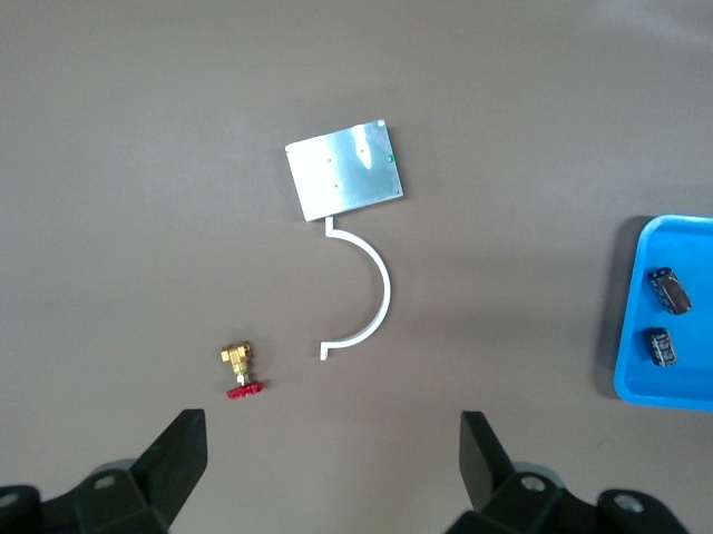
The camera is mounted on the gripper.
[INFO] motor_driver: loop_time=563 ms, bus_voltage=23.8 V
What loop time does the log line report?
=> The log line reports a loop time of 563 ms.
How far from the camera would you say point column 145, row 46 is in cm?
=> The depth is 57.1cm.
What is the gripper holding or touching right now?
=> Nothing
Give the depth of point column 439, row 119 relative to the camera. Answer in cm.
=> It's about 57.6cm away.
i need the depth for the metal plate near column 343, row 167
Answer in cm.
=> 55.1cm or so.
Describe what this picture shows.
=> Two black gripper fingers are at the bottom of a view of a grey surface with a shiny metal plate, a white curved piece, a small brass valve with a red handle, and a blue tray holding two dark cylindrical parts.
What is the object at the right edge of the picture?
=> A blue plastic tray
